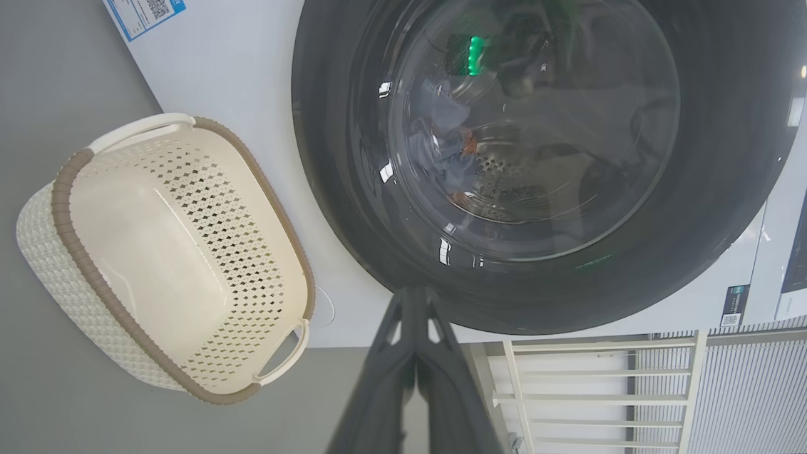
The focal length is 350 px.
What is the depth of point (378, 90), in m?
0.354
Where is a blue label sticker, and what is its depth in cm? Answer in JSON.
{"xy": [147, 5], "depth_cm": 36.5}
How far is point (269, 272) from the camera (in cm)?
48.3
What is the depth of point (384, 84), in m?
0.355
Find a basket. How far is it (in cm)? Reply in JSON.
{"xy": [160, 248], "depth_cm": 42.7}
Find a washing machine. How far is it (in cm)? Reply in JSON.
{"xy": [582, 153], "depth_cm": 36.6}
